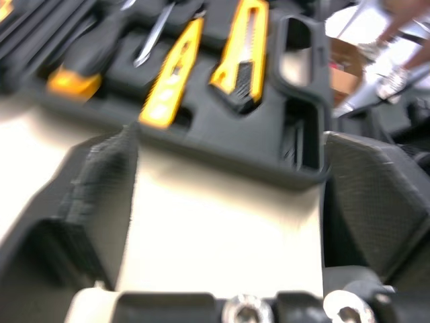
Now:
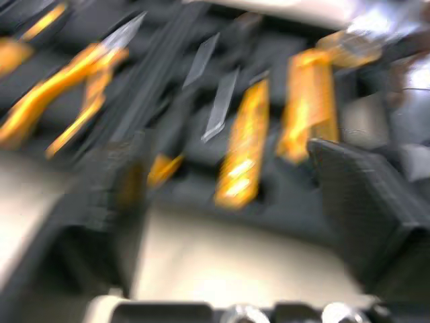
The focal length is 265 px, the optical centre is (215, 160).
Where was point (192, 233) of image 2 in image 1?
hidden
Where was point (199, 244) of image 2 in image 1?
hidden
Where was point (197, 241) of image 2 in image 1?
hidden
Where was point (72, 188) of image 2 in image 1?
on the gripper
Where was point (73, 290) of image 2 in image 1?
on the gripper
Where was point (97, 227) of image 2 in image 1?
on the gripper
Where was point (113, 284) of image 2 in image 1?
on the gripper
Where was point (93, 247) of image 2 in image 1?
on the gripper
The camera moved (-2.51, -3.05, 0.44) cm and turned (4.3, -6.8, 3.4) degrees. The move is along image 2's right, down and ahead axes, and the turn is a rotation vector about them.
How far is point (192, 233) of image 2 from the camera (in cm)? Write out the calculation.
In image 1: hidden, so can't triangulate
Depth by eye ≈ 16.3 cm
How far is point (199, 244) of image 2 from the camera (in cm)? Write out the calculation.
In image 1: hidden, so can't triangulate
Depth by eye ≈ 16.0 cm
